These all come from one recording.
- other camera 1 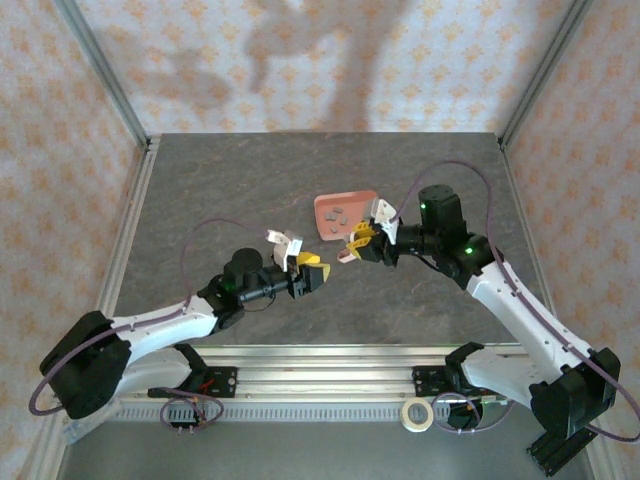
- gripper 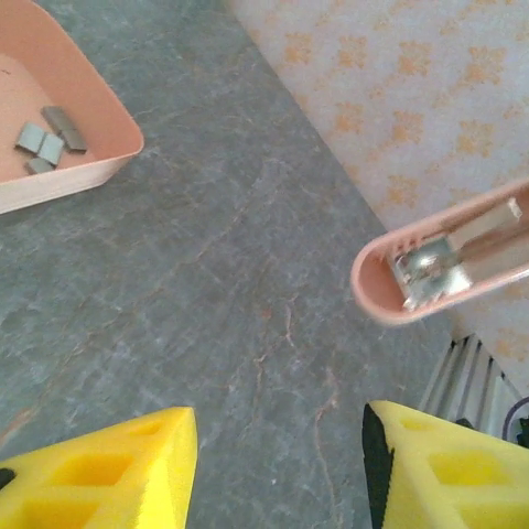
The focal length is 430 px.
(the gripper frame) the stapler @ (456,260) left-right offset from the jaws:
Right: 0.045 m
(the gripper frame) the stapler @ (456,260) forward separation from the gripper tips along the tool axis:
0.032 m
